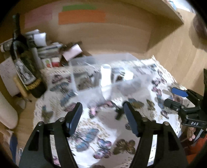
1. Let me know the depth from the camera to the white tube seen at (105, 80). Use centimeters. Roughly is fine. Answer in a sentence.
The white tube seen at (105, 80) appears at a camera distance of 25cm.
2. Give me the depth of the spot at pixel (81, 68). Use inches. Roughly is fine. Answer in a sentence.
In camera coordinates, the spot at pixel (81, 68) has a depth of 12in.
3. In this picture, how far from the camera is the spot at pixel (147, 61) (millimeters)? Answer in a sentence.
In this image, the depth of the spot at pixel (147, 61) is roughly 420mm.
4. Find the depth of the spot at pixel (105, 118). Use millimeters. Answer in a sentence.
The camera is separated from the spot at pixel (105, 118) by 187mm.
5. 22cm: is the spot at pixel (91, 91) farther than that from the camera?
nope
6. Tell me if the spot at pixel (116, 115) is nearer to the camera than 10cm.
nope
